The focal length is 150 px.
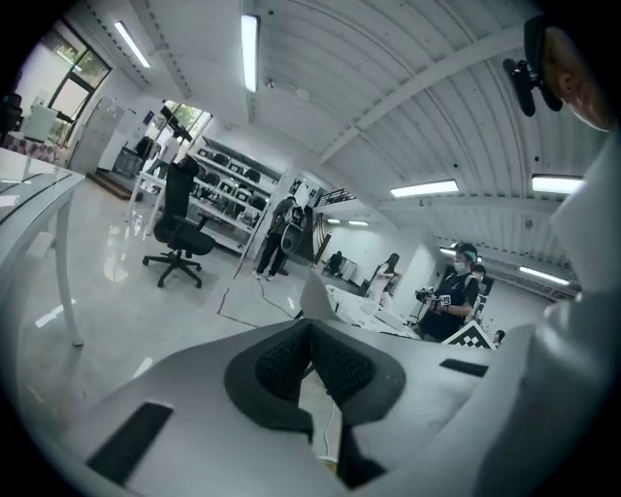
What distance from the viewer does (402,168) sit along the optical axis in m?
2.280

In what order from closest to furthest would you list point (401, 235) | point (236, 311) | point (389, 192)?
point (236, 311)
point (389, 192)
point (401, 235)

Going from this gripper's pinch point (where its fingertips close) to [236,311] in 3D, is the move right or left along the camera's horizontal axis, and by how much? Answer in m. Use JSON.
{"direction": "left", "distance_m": 0.734}

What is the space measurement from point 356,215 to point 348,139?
372.4 cm

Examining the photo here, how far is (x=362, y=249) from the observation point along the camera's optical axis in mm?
5339

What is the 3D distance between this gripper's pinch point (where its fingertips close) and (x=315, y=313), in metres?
0.765

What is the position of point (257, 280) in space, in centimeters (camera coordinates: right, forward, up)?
(-84.4, 232.5, -52.4)

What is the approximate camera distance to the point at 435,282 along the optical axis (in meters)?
4.202

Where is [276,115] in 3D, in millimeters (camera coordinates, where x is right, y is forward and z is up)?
(-677, 2397, 2742)

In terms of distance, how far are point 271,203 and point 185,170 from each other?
6.262ft

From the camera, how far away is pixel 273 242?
233.4 cm

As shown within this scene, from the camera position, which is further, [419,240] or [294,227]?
[419,240]

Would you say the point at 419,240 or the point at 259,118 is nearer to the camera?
the point at 259,118

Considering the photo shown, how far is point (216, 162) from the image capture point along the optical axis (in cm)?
238.8

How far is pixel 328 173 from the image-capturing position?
341.7 cm

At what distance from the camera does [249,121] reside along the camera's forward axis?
2602 mm

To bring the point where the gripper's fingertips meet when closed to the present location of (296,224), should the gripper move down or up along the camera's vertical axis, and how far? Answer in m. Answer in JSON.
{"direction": "up", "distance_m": 0.424}

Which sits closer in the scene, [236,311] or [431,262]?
[236,311]

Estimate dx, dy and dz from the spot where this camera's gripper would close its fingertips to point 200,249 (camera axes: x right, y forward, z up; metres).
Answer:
(-0.963, 1.017, 0.039)

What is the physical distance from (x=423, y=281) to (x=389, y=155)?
12.861ft

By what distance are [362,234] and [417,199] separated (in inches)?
114.02

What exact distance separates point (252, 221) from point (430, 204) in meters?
3.716

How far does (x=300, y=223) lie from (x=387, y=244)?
354.7cm

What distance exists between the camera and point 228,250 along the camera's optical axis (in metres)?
2.876

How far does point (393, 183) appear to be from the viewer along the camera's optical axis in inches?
113.39

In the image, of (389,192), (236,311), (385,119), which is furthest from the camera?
(389,192)

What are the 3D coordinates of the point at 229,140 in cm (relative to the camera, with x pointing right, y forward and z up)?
(-338.7, 500.2, 462.9)
